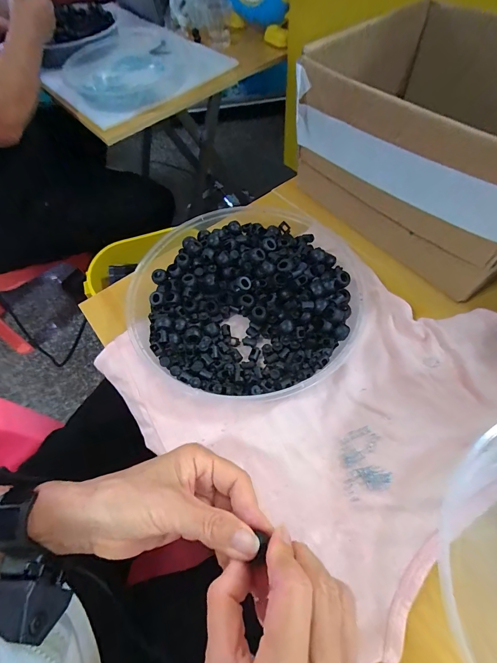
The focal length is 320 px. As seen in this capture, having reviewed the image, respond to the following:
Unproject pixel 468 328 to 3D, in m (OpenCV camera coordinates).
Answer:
(0.216, -0.002, 0.314)

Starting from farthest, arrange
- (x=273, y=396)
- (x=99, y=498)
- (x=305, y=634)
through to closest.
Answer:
(x=273, y=396), (x=99, y=498), (x=305, y=634)

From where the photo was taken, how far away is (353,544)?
23.7 cm

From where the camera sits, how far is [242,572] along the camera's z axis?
192 mm

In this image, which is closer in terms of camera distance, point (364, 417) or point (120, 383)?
point (364, 417)

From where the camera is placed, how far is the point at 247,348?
0.327m

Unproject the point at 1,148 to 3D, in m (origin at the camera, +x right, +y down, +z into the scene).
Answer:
(-0.418, -0.311, 0.542)

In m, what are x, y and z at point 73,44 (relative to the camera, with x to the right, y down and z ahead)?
(-0.333, -0.546, 0.607)

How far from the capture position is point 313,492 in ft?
0.840

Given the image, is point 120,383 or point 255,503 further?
point 120,383

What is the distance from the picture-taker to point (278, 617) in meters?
0.151

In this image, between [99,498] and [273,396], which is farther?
[273,396]

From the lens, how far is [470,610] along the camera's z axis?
0.213m

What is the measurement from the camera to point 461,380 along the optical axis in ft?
0.961

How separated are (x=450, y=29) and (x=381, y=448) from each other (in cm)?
48.9

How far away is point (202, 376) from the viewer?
0.965ft

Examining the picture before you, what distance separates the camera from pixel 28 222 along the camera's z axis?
654 millimetres

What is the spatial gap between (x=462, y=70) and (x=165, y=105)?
0.468 m

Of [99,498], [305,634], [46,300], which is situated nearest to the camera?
[305,634]

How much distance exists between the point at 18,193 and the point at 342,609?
2.535 feet

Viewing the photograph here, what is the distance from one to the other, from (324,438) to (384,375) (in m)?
0.085

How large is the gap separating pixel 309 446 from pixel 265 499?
0.056 m

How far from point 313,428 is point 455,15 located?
500 mm
